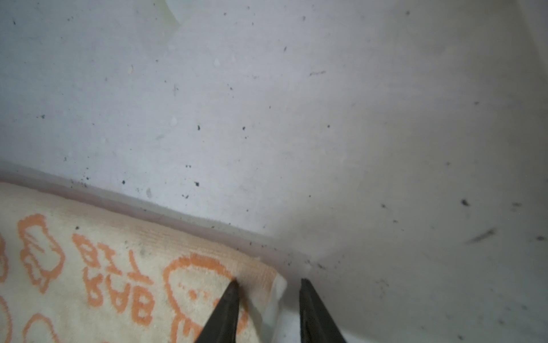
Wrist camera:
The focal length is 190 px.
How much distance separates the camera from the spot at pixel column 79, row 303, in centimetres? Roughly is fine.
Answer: 13 centimetres.
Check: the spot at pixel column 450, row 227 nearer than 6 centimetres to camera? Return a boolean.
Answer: False
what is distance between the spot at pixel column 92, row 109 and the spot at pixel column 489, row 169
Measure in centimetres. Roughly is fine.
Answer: 21 centimetres.
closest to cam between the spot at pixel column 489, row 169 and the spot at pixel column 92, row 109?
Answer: The spot at pixel column 489, row 169.
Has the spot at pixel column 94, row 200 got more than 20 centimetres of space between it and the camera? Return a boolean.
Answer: False
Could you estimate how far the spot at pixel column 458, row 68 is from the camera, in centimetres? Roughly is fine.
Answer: 8 centimetres.
